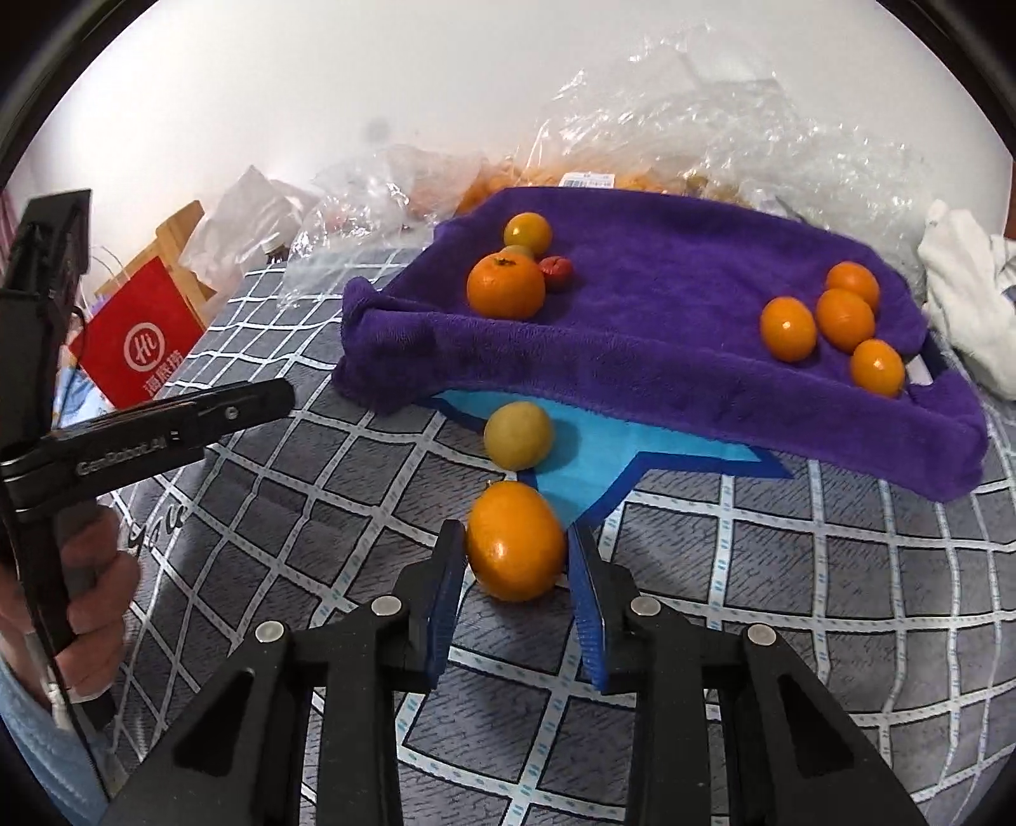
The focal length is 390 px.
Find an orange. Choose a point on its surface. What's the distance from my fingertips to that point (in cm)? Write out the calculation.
Where the fingertips would meet: pixel (519, 541), depth: about 12.9 cm
Orange: pixel (516, 541), depth: about 10.7 cm
Forward = object depth - fingertip depth = 10.7 - 12.9 = -2.2 cm
Right of the fingertips: about -0.1 cm
Down from the fingertips: about -0.6 cm
Straight-line distance = sqrt(forward^2 + right^2 + down^2) = sqrt((-2.2)^2 + (-0.1)^2 + (-0.6)^2) = 2.3 cm
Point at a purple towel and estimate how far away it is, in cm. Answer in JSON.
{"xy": [667, 331], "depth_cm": 19.0}
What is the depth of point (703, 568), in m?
0.118
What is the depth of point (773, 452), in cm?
14.0
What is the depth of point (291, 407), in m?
0.160
